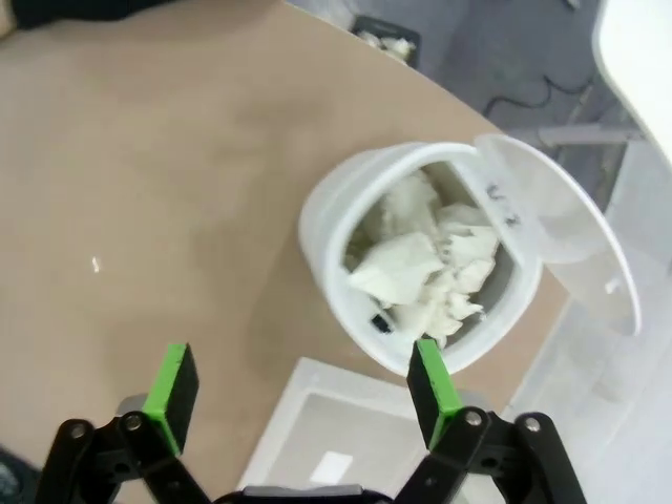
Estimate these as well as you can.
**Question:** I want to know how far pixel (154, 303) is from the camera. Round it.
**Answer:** 12 inches

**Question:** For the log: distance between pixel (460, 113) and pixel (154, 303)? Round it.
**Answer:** 13 inches

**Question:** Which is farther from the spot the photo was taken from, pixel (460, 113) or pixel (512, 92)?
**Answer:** pixel (512, 92)

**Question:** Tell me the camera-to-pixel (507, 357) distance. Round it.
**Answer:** 16 inches

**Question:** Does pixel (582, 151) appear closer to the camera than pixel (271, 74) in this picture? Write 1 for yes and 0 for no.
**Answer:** 0

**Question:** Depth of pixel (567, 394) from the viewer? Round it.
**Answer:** 49 inches

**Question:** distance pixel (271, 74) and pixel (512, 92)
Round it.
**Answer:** 51 inches

